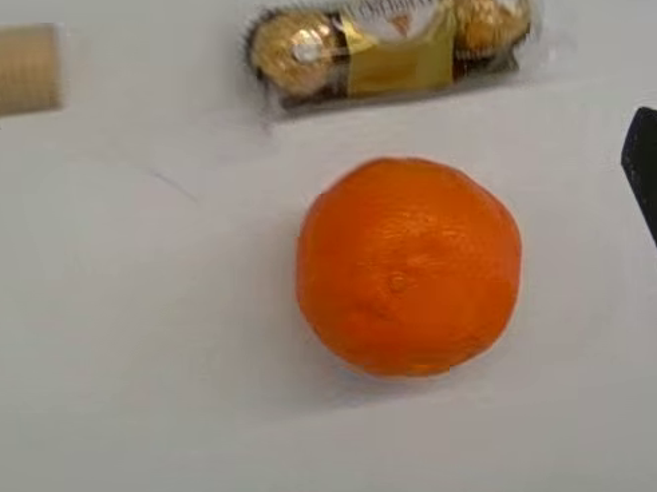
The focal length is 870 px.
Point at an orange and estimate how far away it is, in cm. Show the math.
Location: (408, 266)
Edge pixels: (296, 267), (521, 267)
Apparent size = 521 - 296 = 225 px
True size: about 7.1 cm
Depth = focal length * true size / apparent size = 870 * 7.1 / 225 = 27.5 cm
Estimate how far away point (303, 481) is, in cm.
31.7
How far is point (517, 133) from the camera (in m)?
0.345
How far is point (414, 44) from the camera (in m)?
0.319
